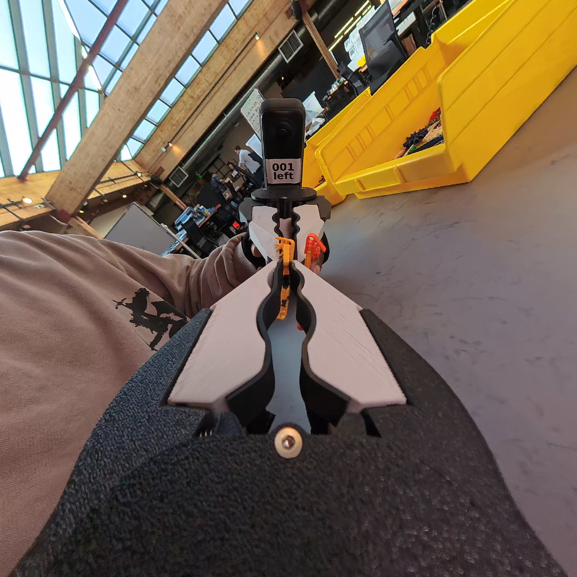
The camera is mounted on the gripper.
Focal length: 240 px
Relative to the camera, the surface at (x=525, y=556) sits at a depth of 0.04 m.
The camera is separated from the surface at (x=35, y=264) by 0.29 m.
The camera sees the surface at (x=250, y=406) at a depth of 0.07 m.
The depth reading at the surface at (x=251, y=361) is 0.07 m.
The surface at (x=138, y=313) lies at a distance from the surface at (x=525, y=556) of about 0.38 m.
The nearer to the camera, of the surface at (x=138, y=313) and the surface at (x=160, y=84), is the surface at (x=138, y=313).
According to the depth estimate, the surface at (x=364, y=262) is 0.28 m from the camera.
